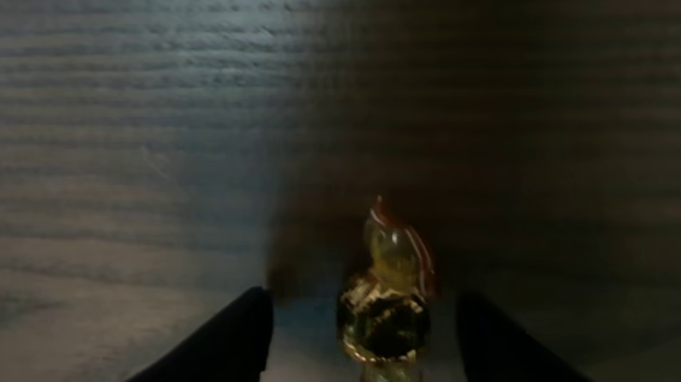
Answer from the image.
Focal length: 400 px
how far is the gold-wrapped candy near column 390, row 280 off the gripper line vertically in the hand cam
1.4 cm up

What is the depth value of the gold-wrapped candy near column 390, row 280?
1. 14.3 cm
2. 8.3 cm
2

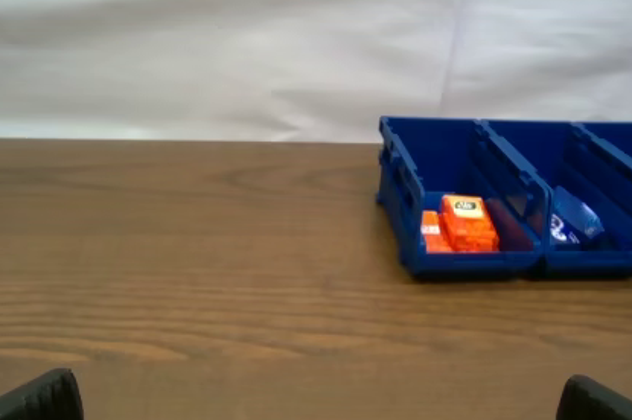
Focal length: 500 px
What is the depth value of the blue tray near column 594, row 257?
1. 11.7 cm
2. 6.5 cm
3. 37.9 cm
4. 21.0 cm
3

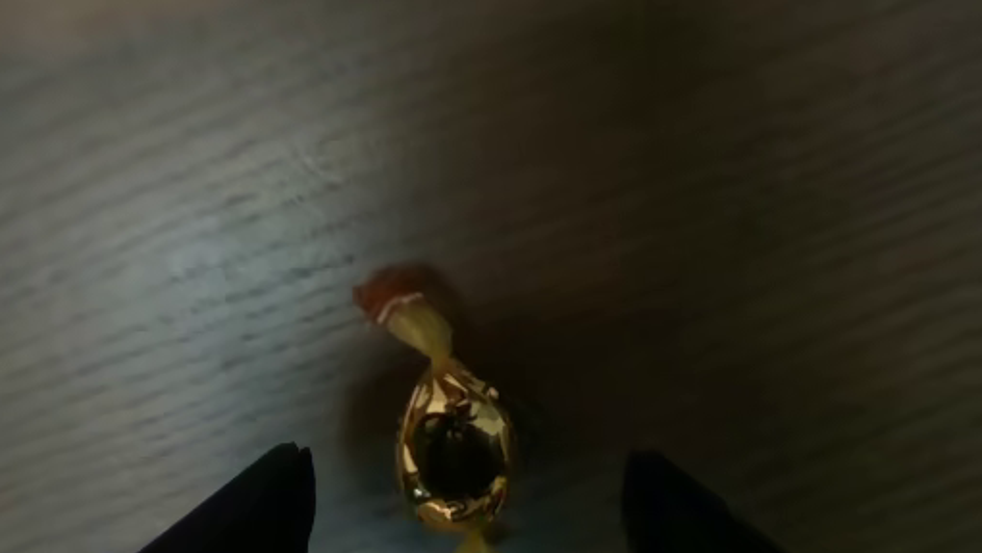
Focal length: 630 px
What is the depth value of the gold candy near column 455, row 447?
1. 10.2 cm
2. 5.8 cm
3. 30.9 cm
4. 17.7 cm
1

